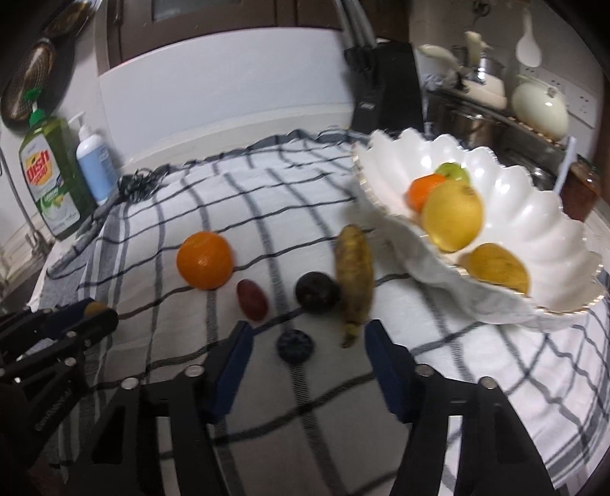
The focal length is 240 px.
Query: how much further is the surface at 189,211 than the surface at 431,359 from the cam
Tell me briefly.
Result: Close to 12.5 centimetres.
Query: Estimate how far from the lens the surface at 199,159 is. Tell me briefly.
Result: Looks like 36.9 centimetres.
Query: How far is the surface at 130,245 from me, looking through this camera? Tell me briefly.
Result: 21.6 centimetres or so.
